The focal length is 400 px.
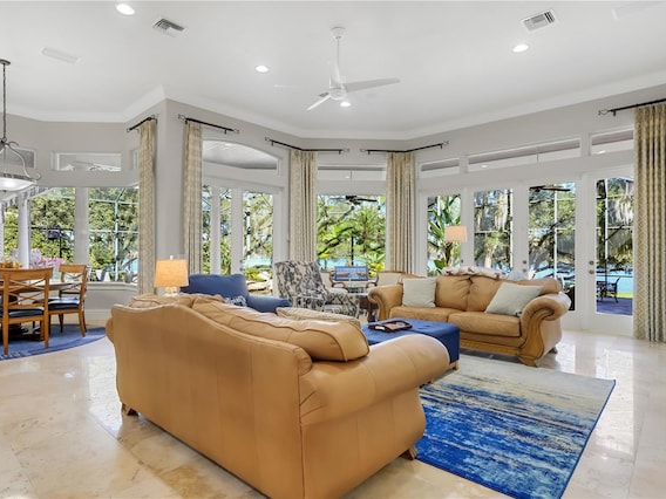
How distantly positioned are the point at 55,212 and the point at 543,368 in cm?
745

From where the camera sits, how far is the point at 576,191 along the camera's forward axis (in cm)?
598

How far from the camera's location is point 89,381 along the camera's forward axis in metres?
3.53

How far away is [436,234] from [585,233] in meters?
2.37

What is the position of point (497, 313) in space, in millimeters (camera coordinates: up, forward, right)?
(-687, 4367, 1771)

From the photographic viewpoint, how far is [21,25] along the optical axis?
4.03m

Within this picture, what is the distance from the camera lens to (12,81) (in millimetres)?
5349

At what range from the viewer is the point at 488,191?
6820mm

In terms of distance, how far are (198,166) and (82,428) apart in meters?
4.08

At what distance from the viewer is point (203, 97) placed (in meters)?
5.88

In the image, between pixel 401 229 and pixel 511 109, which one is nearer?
pixel 511 109

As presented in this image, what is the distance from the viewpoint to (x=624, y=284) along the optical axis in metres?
5.57

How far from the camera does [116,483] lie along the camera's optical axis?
1974 millimetres

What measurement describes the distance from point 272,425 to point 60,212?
6793mm

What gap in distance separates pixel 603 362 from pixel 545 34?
343 centimetres

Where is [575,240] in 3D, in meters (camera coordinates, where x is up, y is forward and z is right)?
(0.13, 6.02, 3.58)

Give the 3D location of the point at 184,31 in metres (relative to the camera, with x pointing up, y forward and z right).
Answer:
(2.23, 4.12, -1.52)

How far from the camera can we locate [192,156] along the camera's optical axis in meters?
5.84

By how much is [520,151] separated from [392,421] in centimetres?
579

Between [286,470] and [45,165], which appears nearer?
[286,470]

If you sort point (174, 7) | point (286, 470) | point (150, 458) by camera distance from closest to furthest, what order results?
point (286, 470), point (150, 458), point (174, 7)

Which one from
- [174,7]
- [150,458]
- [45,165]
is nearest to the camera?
[150,458]

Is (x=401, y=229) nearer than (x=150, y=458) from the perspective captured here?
No
